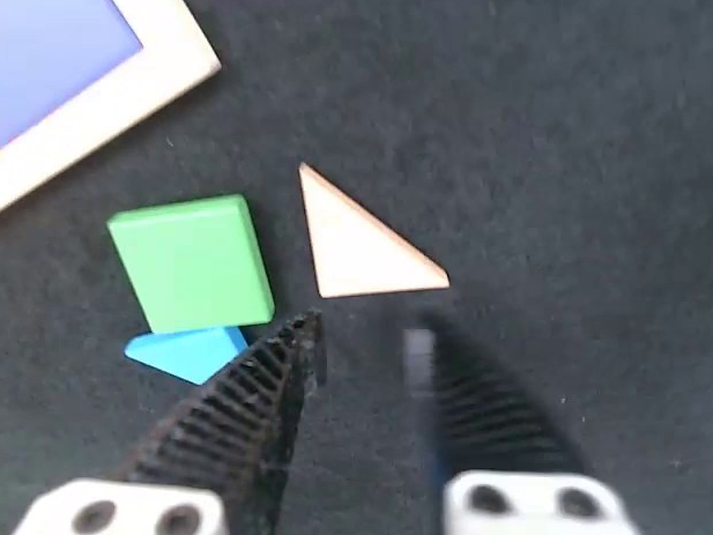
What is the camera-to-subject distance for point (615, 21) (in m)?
0.116

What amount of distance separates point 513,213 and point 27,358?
15.9cm

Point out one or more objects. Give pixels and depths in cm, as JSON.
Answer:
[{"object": "green square", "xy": [192, 264], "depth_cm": 14.1}]

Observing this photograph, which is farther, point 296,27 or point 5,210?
point 5,210

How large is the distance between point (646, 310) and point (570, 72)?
73 millimetres

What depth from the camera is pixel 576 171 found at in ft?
0.434

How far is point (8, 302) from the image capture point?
163mm

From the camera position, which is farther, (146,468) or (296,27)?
(296,27)

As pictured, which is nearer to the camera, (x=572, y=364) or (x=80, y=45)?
(x=80, y=45)

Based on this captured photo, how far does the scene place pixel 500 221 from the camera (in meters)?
0.140

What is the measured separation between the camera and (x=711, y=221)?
13.6 centimetres

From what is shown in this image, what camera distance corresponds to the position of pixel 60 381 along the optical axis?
17.6 cm

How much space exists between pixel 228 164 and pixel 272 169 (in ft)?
0.038

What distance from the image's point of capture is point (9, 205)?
14.7 centimetres

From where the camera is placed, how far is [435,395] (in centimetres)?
10.1

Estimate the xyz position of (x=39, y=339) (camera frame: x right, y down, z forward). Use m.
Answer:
(-0.100, 0.023, 0.169)

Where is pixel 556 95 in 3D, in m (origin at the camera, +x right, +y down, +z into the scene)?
(0.048, -0.041, 0.124)

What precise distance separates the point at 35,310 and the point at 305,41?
0.382 feet
